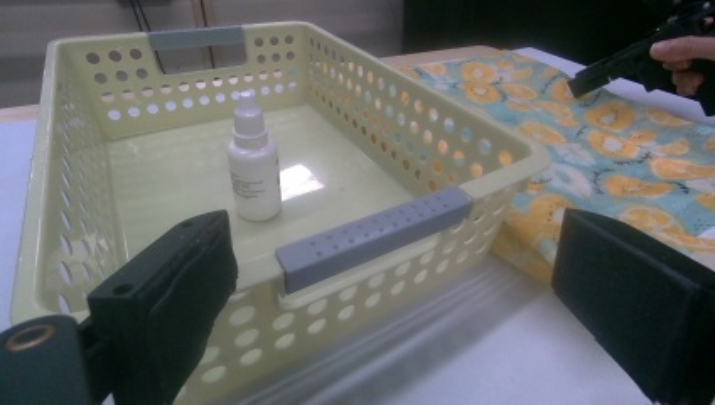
Measure the straight-line distance from the pale yellow perforated basket near (51,220) to the small white bottle near (253,172). Report lengths in cm. Just the number.
10.8
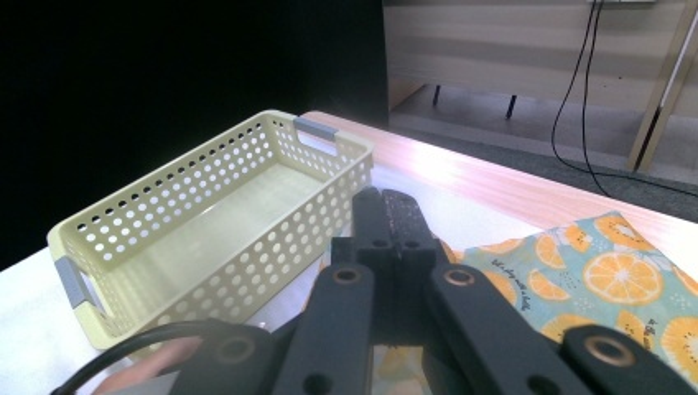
Measure the straight-line distance from point (125,140) to the basket near (204,229). Report lengths in cm. Just the number.
68.6
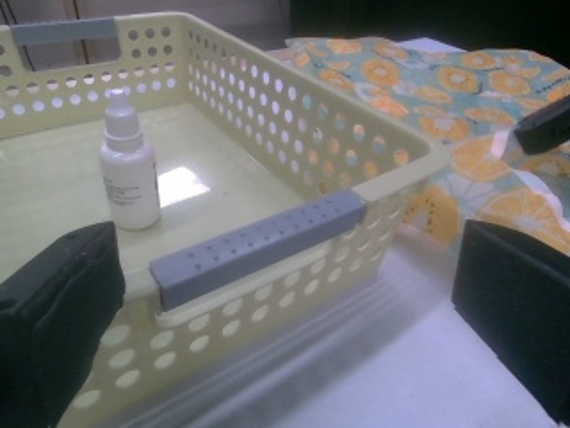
Measure the straight-line distance from point (138,27) to the bottle near (129,168). Report lengths in cm. Just the number.
18.8
